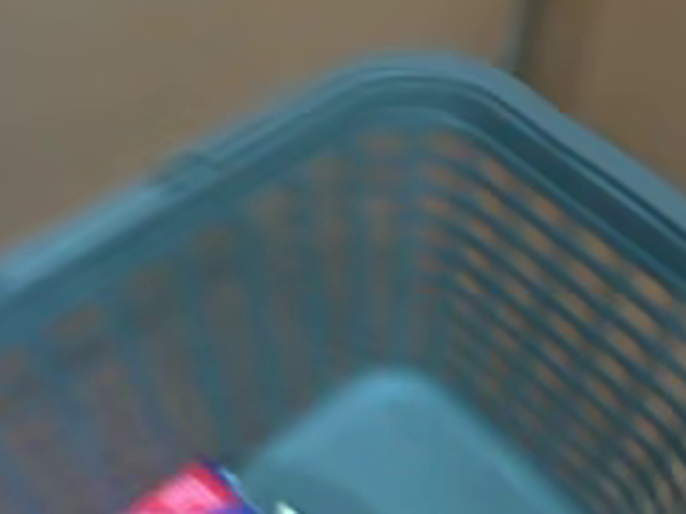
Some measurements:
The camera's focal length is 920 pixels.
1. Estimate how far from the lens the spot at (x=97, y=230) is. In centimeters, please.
~41.6 centimetres
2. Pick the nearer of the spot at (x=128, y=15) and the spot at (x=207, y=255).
the spot at (x=207, y=255)
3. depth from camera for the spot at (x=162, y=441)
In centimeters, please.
~52.9 centimetres
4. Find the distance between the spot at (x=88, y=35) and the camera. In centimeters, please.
~53.3 centimetres
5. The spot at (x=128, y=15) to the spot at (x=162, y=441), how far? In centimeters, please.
~23.9 centimetres
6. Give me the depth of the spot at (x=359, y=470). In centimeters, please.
~60.6 centimetres
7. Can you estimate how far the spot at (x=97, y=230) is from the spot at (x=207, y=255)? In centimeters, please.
~6.3 centimetres
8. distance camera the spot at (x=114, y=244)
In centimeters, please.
~42.2 centimetres
